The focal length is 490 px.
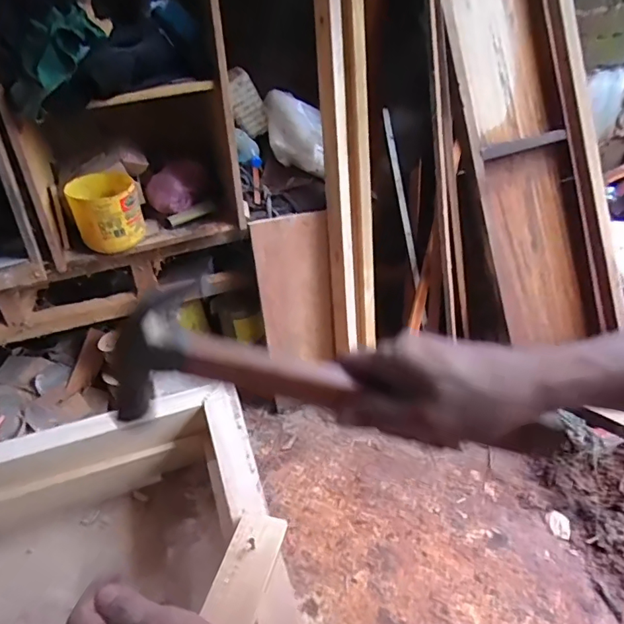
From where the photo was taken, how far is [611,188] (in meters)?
2.256

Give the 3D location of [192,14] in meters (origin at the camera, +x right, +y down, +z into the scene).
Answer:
(-0.293, -0.726, 1.185)

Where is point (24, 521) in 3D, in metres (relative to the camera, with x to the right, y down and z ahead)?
(-0.346, 0.252, 0.585)

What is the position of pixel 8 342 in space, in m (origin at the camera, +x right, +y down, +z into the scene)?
(-0.933, 0.094, 1.489)

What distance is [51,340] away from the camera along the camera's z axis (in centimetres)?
177.2

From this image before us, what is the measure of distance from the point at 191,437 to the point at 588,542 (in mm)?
1280

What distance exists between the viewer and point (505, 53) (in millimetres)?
1529

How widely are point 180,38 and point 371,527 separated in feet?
4.699

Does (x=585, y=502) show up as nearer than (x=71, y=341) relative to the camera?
Yes

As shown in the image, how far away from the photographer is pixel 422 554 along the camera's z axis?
134.5 cm

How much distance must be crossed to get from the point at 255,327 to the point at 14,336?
2.426ft

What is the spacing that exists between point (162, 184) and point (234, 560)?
1.059m

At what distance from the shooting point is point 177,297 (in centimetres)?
159.3

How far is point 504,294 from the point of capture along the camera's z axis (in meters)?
1.792

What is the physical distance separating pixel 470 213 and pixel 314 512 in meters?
1.091

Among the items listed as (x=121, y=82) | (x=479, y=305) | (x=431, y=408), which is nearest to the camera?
(x=431, y=408)

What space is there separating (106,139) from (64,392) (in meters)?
0.915

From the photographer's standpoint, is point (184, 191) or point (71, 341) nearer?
point (184, 191)

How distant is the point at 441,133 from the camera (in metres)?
1.483

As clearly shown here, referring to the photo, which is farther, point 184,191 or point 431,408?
point 184,191

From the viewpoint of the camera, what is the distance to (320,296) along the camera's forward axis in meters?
1.618

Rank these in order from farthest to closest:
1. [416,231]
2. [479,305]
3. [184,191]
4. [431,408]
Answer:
[416,231] > [479,305] > [184,191] > [431,408]

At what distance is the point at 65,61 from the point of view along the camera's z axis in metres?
1.022
